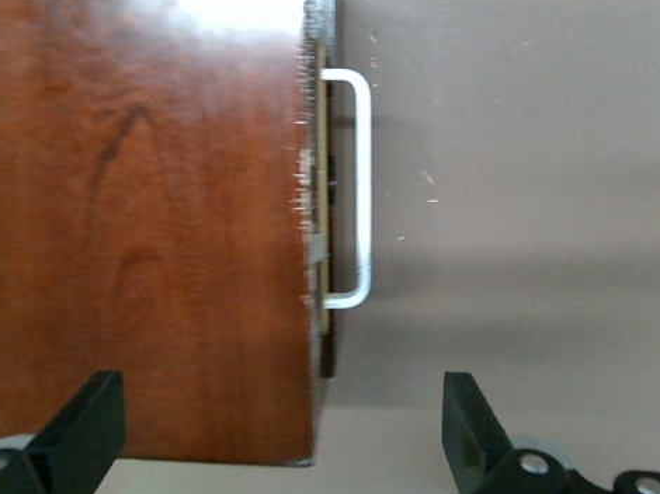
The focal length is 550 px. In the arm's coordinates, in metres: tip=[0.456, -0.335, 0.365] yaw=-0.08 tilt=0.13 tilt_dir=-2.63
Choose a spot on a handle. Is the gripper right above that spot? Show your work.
Handle: at (334, 301)
Going straight down, the gripper lands at: (349, 183)
Gap right in the image: about -0.003 m
Gap up in the image: about -0.056 m
Image right, in the arm's axes = (cos(yaw), sin(yaw)) = (cos(-0.08), sin(-0.08)) = (0.997, -0.080)
Image up, in the arm's axes = (-sin(yaw), cos(yaw)) = (0.080, 0.997)
Move = gap right * image right + gap up * image up = -0.003 * (0.997, -0.080) + (-0.056) * (0.080, 0.997) = (-0.007, -0.056) m
Goal = tip + move = (0.456, -0.335) + (-0.007, -0.056) = (0.449, -0.391) m
Length of the move = sqrt((-0.007)^2 + (-0.056)^2) = 0.056 m
Lined up (within 0.02 m)? 0.056 >= 0.02, so no
